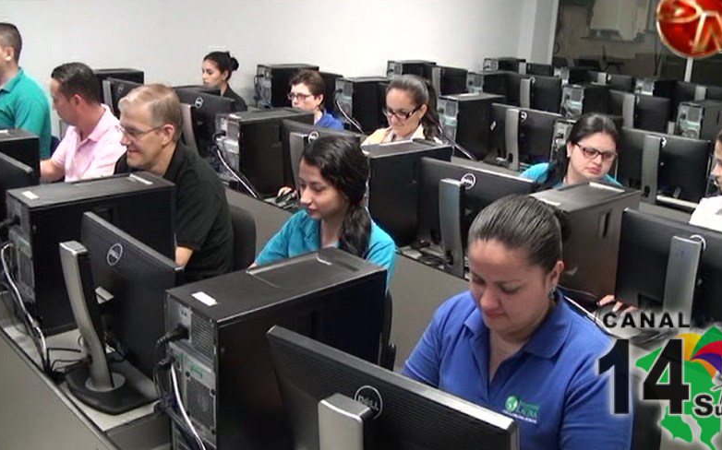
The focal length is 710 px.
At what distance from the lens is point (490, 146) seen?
4408mm

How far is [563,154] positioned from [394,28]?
4.64 meters

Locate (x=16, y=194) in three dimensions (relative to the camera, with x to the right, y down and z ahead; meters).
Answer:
(-0.88, -0.08, 1.80)

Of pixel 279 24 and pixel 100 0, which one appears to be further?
pixel 279 24

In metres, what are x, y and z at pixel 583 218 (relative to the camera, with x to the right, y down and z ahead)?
(0.65, -0.02, 2.06)

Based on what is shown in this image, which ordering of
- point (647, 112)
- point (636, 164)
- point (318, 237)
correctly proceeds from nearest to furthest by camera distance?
point (318, 237)
point (636, 164)
point (647, 112)

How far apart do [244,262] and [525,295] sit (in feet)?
4.18

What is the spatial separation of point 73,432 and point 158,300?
40 cm

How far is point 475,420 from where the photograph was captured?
2.88ft

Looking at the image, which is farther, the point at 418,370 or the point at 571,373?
the point at 418,370

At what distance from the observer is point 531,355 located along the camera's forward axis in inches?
50.0

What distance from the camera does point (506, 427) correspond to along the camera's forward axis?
861mm

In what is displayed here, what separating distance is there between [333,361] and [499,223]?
1.32 ft

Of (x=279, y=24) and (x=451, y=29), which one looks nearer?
(x=279, y=24)

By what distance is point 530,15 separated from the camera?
28.6 ft

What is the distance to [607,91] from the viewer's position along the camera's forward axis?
5.81m

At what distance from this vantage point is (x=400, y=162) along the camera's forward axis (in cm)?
268

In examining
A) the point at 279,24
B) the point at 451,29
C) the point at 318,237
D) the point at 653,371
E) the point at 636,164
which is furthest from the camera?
the point at 451,29

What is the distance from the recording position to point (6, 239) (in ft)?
6.75

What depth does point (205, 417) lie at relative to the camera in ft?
4.25

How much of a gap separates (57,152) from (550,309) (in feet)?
8.02

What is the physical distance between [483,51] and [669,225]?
22.4 feet

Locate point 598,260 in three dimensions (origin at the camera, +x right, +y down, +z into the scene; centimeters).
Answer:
(72, 11, 213)
